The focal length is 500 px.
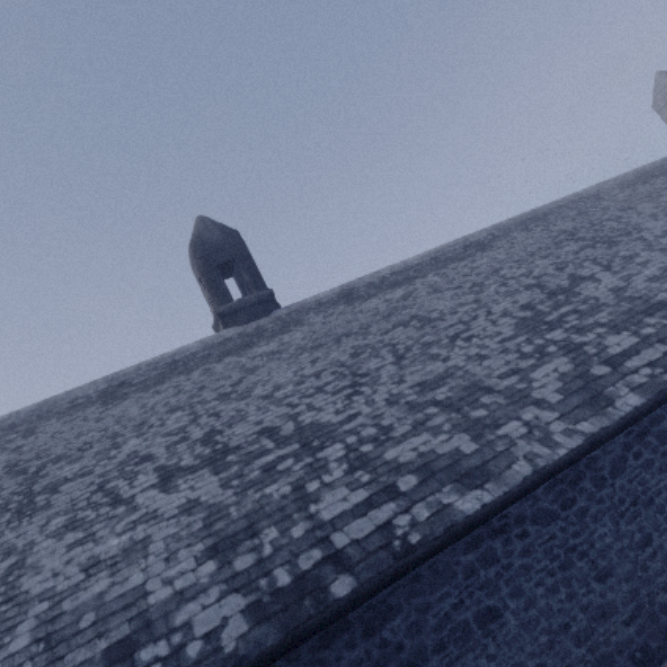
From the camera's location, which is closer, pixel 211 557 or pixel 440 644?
pixel 440 644

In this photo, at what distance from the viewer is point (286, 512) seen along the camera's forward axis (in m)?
7.92

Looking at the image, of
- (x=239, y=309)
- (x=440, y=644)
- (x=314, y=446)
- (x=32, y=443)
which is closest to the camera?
(x=440, y=644)

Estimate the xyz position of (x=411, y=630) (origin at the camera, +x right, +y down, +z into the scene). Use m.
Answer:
(1.00, 3.82, 6.71)

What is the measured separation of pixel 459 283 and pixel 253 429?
7701mm

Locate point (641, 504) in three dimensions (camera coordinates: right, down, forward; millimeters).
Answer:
(4778, 2650, 8087)

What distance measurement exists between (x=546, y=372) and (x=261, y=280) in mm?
8660

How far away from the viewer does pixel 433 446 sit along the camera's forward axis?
28.3 ft

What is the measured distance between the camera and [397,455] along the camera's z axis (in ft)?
28.2

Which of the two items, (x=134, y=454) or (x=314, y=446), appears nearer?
(x=314, y=446)

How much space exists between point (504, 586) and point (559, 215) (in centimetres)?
1442

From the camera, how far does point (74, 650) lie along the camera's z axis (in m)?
6.54

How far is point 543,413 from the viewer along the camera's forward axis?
8843 mm

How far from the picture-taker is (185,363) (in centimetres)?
1344

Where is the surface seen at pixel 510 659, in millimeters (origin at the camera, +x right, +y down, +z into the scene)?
(2308, 4259, 6853)

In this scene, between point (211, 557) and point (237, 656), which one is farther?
point (211, 557)

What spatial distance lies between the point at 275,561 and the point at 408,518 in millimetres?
1981

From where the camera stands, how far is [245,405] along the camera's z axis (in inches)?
432

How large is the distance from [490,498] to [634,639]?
2693 mm

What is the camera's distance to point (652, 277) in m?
12.4

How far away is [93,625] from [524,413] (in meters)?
7.32

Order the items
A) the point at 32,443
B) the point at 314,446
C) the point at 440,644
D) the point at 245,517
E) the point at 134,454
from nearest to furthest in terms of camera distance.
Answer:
the point at 440,644 < the point at 245,517 < the point at 314,446 < the point at 134,454 < the point at 32,443

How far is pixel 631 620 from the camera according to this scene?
740 centimetres
